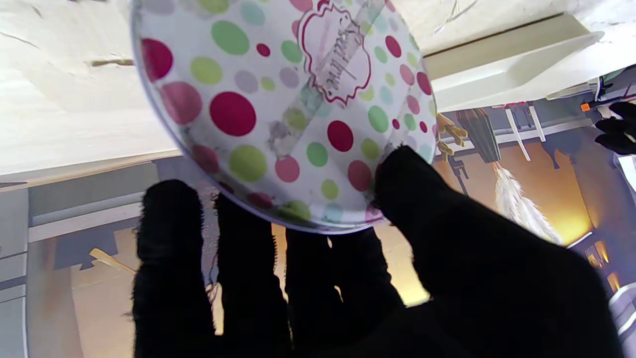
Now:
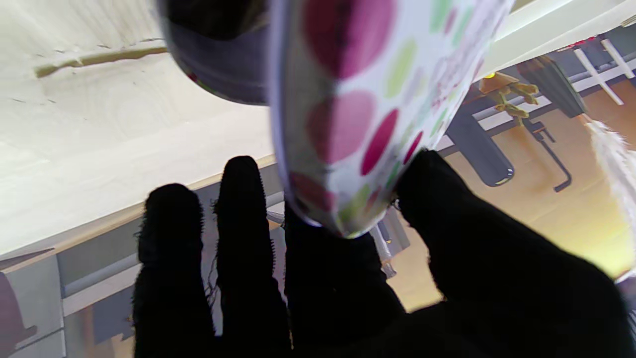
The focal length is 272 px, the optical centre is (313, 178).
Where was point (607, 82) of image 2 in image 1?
[523, 141]
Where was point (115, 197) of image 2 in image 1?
[99, 149]
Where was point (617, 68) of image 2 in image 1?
[534, 131]
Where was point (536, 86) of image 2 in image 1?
[466, 132]
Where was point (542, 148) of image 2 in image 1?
[457, 182]
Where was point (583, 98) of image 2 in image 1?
[500, 149]
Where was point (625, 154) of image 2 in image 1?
[519, 199]
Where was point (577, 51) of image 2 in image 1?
[507, 111]
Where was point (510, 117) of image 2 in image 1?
[439, 152]
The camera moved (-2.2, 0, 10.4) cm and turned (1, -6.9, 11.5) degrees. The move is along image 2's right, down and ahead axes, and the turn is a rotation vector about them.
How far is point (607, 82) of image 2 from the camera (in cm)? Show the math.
In image 1: (523, 141)
Lens distortion: too large to triangulate
Depth by eye ≈ 71.4 cm
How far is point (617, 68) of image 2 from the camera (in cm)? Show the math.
In image 1: (534, 131)
Lens distortion: too large to triangulate
Depth by eye ≈ 74.6 cm
